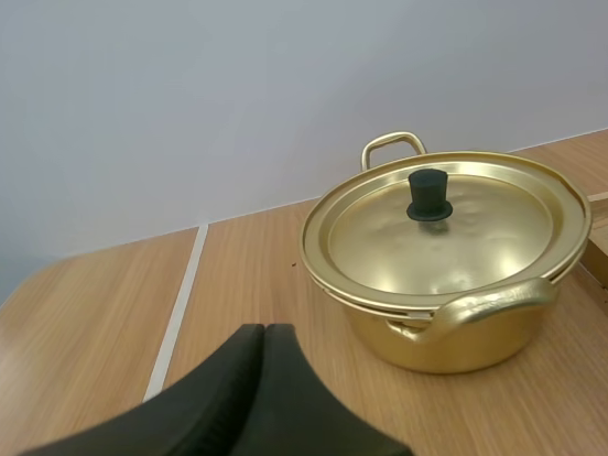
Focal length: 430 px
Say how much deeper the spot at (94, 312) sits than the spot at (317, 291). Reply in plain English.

From the camera, the spot at (94, 312) is more distant than the spot at (317, 291) by 5.4 cm.

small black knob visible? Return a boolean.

True

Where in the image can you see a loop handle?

(491, 303)

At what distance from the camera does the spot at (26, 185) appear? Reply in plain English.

The spot at (26, 185) sits 45.9 cm from the camera.

